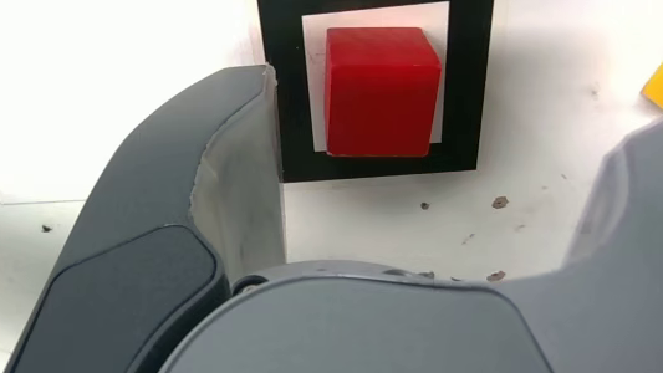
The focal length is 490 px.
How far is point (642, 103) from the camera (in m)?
0.218
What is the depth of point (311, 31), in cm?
21.0
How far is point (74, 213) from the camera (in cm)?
27.1
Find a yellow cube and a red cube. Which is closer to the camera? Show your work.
Yellow cube: at (658, 88), depth ≈ 21.0 cm
Red cube: at (381, 70), depth ≈ 17.5 cm
Depths: 17.5 < 21.0
Closer: red cube
